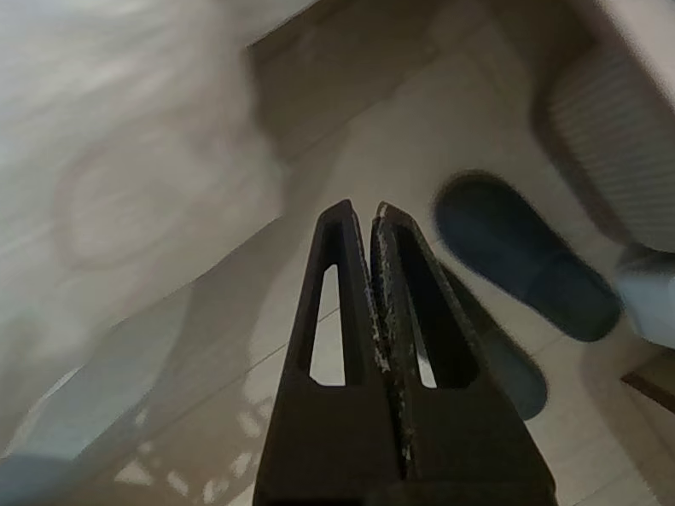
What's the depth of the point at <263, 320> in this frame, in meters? Its depth is about 0.804m.
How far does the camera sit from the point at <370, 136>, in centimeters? About 78.2cm.
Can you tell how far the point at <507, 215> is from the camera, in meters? Approximately 0.746m.
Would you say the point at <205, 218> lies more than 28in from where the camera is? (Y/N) N
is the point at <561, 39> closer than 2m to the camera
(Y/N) Y
